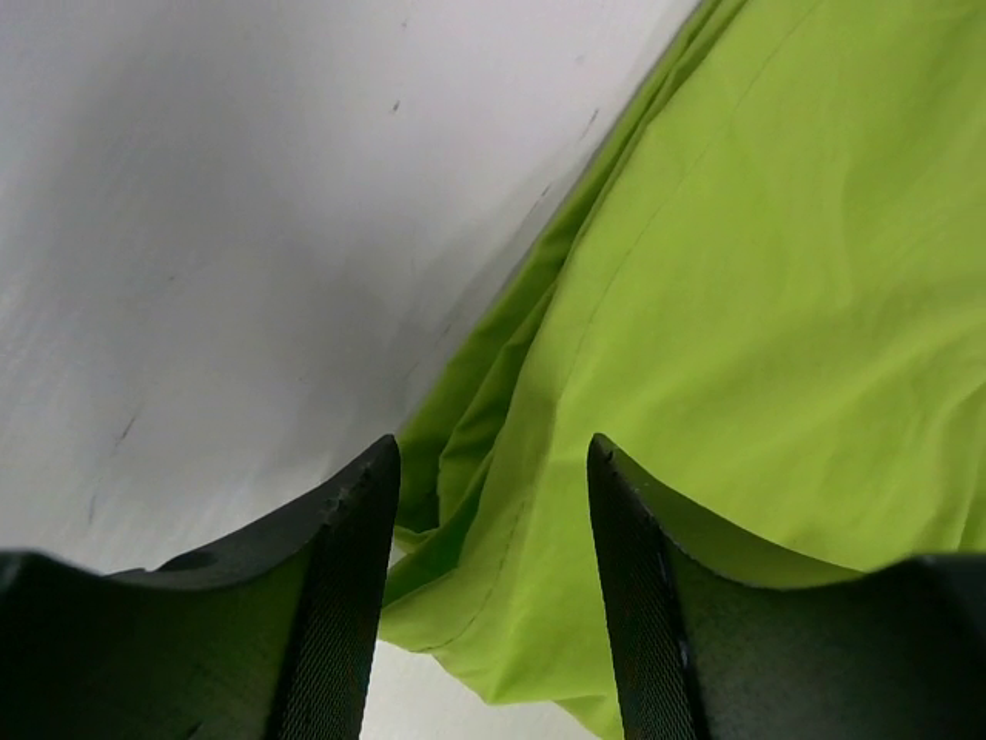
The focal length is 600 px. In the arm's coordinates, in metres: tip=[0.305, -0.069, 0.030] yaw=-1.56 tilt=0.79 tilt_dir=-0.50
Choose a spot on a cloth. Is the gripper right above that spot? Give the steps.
Cloth: pixel (747, 301)
Spot straight below the gripper: (466, 430)
Offset right in the image ≈ 0.104 m
Offset up in the image ≈ 0.029 m
Image right, in the arm's axes = (cos(yaw), sin(yaw)) = (cos(-1.56), sin(-1.56)) = (0.011, -1.000)
Image up, in the arm's axes = (-sin(yaw), cos(yaw)) = (1.000, 0.011)
Move = offset right * image right + offset up * image up = 0.104 * (0.011, -1.000) + 0.029 * (1.000, 0.011) = (0.030, -0.104) m
Goal = tip + move = (0.305, -0.069) + (0.030, -0.104) = (0.335, -0.173) m
Distance to move = sqrt(0.030^2 + (-0.104)^2) = 0.108 m
Lined up (within 0.02 m)? 0.108 >= 0.02, so no
